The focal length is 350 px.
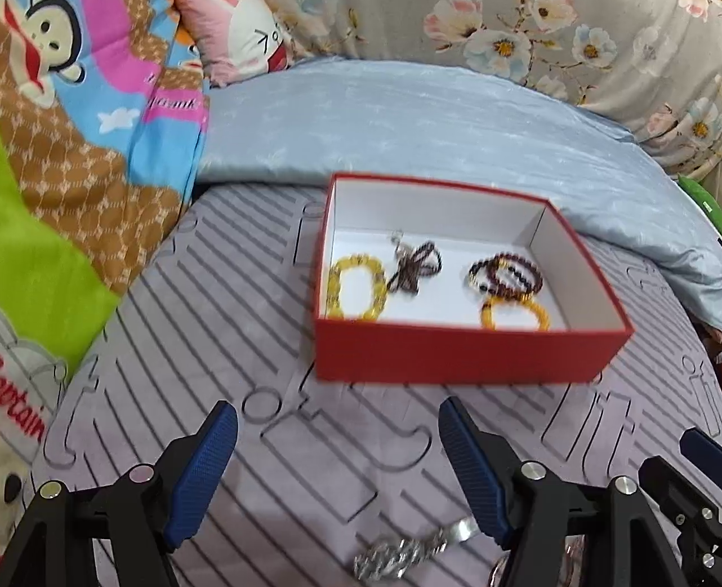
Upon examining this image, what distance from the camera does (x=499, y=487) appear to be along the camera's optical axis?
0.069 metres

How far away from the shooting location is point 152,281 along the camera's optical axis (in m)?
0.275

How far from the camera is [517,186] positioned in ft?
1.310

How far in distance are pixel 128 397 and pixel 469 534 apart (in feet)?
0.775

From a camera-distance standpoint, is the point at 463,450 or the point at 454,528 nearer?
the point at 463,450

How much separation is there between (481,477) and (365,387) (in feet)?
0.501

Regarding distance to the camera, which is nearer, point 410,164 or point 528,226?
point 528,226

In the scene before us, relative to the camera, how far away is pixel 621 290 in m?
0.327

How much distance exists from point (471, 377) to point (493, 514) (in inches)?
6.41

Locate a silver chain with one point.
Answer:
[406, 553]

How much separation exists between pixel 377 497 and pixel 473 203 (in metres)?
0.278

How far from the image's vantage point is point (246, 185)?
0.405 meters

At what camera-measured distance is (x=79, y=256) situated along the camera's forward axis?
254 millimetres

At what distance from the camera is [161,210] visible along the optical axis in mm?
343

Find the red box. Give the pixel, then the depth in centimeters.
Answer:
(471, 347), 19.5 centimeters

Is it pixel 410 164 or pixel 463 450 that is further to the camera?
pixel 410 164

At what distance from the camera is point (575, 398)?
0.745 feet

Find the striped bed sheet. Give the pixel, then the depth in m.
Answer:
(200,305), 0.261 m

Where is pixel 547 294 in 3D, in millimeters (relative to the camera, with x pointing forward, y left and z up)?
(309, -186, 1)

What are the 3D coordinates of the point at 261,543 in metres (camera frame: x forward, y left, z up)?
(0.147, 0.052, -0.136)
